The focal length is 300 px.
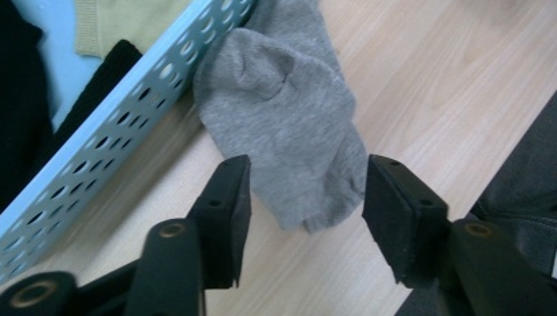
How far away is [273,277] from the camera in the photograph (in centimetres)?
20.1

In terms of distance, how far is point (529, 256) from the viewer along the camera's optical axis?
1.038ft

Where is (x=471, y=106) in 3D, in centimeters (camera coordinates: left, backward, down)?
(-14.3, -21.8, -3.8)

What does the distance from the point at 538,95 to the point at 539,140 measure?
13.1cm

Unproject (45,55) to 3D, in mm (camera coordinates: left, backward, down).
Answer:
(144, -183, -63)

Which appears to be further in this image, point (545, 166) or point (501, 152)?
point (545, 166)

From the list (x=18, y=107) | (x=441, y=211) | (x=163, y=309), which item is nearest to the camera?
(x=163, y=309)

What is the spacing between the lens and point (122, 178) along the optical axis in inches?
7.55

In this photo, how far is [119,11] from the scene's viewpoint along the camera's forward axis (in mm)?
182

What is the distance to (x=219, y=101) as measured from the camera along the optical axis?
0.173 meters

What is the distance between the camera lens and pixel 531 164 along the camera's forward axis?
323 millimetres

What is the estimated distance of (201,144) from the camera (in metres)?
0.197

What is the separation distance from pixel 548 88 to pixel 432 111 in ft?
0.320

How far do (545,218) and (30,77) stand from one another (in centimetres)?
47.3

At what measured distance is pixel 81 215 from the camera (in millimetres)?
189

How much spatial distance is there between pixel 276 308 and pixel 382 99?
6.43 inches

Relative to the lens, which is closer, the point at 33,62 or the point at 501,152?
the point at 33,62
